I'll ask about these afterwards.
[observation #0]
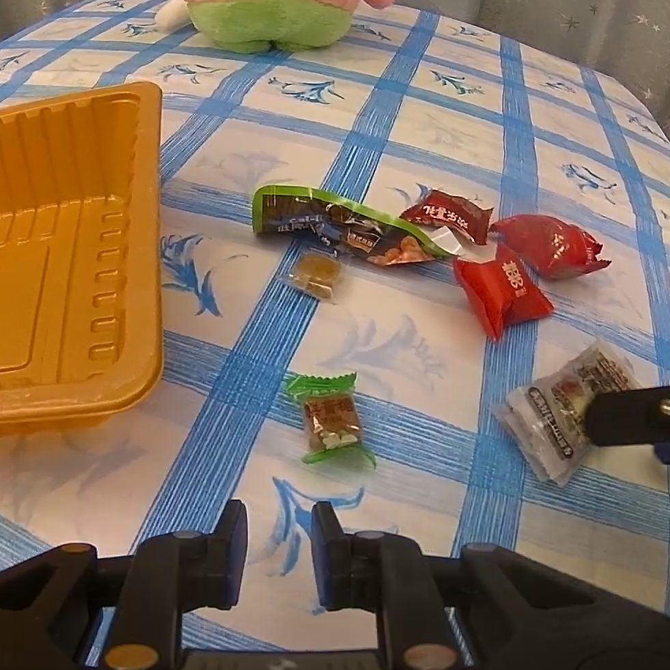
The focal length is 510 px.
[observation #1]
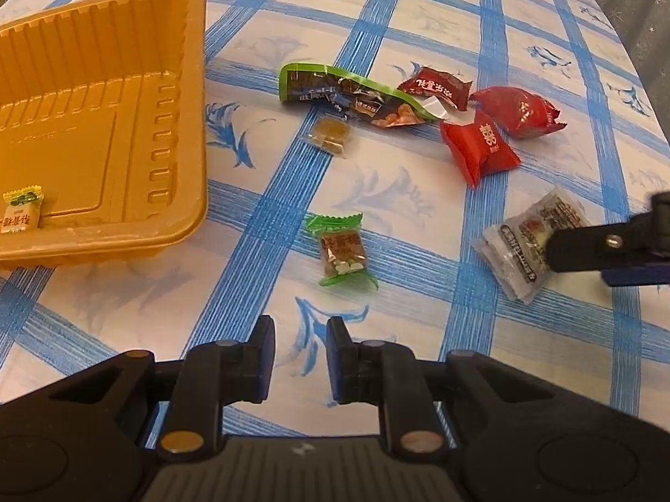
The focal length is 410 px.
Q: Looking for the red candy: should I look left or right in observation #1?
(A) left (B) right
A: B
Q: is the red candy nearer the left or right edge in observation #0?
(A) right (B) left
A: A
